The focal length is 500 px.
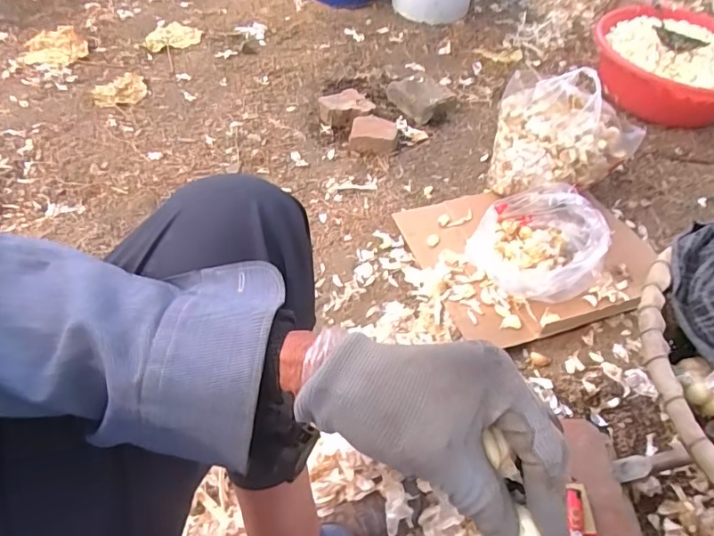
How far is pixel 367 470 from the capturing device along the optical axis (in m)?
0.671

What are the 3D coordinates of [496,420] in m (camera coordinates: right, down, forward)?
(0.070, 0.076, 0.252)

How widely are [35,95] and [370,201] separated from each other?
994mm

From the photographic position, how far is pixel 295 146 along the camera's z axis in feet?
4.220

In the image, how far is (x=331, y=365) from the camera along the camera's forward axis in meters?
0.262

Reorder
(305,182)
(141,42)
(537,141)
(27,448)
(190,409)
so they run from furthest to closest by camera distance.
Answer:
(141,42), (305,182), (537,141), (27,448), (190,409)

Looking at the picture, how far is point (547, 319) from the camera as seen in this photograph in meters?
0.915

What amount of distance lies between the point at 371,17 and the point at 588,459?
1619 millimetres

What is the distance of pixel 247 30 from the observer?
1.628 metres

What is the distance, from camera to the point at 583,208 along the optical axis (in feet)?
3.260

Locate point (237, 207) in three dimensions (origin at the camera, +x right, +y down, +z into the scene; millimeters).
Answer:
(-87, -44, 366)

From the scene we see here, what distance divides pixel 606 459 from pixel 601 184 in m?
0.780

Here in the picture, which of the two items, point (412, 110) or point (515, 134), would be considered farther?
point (412, 110)

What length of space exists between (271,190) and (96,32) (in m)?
1.592

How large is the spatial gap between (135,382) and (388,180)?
39.55 inches

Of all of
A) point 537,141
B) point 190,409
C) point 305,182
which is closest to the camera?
point 190,409

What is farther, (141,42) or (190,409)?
(141,42)

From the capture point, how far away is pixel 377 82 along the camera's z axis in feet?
4.923

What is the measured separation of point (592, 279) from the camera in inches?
38.55

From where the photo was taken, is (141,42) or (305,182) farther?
(141,42)

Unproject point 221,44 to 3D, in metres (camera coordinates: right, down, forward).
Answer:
(-0.424, -0.699, 1.569)

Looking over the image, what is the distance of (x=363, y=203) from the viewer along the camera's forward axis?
3.741 ft

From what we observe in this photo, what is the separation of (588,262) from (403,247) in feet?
1.188
